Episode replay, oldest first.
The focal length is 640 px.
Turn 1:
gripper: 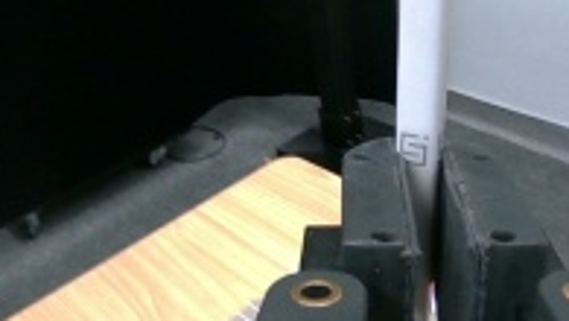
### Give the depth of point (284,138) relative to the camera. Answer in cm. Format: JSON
{"result_cm": 190.5}

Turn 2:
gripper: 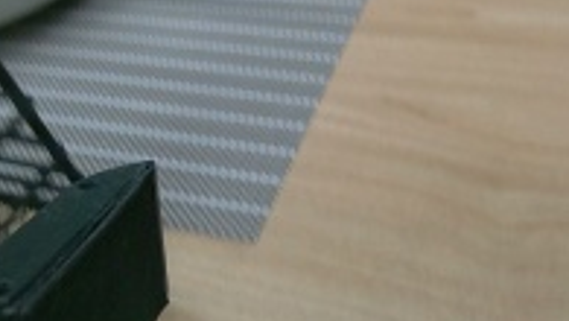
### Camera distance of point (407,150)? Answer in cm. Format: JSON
{"result_cm": 21.2}

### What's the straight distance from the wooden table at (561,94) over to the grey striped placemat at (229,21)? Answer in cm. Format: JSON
{"result_cm": 14.2}

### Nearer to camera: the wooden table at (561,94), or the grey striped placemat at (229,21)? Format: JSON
{"result": "wooden table"}

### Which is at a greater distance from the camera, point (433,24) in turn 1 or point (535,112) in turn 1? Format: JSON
{"result": "point (535,112) in turn 1"}

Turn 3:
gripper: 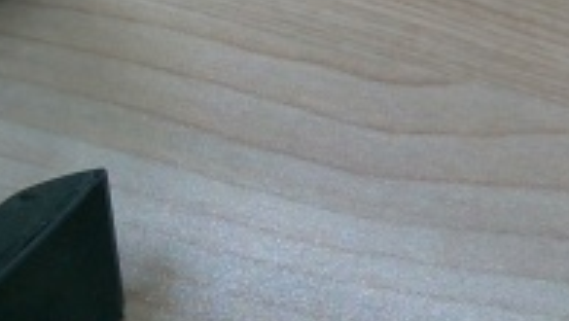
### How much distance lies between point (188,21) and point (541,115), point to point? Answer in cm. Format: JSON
{"result_cm": 6.8}

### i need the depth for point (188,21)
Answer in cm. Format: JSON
{"result_cm": 12.4}

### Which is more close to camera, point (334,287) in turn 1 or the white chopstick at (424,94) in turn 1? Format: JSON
{"result": "point (334,287) in turn 1"}

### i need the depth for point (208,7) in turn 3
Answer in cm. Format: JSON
{"result_cm": 12.5}

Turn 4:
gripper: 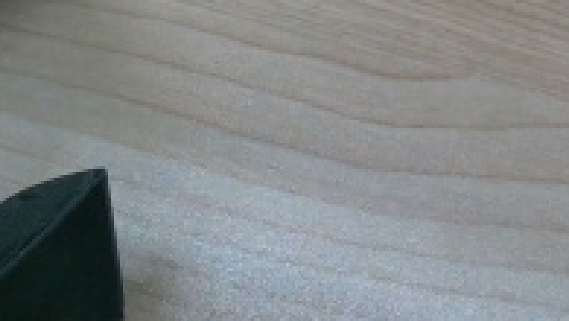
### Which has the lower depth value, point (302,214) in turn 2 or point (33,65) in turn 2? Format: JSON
{"result": "point (302,214) in turn 2"}

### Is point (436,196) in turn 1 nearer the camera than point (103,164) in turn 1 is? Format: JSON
{"result": true}

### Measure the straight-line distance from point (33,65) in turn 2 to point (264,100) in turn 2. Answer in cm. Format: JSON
{"result_cm": 10.6}

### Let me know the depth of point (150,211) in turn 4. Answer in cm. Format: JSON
{"result_cm": 10.8}

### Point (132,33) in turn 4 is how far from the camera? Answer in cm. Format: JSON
{"result_cm": 12.4}

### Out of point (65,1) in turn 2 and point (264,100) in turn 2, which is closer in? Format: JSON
{"result": "point (264,100) in turn 2"}

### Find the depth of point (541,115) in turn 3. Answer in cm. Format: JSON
{"result_cm": 10.6}

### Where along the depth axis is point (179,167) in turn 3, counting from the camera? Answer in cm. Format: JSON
{"result_cm": 11.1}

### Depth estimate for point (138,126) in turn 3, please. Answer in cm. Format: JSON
{"result_cm": 11.5}

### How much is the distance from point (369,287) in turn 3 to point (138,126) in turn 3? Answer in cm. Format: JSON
{"result_cm": 4.9}

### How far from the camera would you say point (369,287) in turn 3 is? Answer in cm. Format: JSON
{"result_cm": 9.7}

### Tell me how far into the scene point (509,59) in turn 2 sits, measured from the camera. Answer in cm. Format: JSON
{"result_cm": 23.2}

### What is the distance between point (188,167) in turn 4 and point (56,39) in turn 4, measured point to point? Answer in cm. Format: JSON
{"result_cm": 3.9}

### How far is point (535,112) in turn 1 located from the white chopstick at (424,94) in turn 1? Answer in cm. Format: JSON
{"result_cm": 173.8}

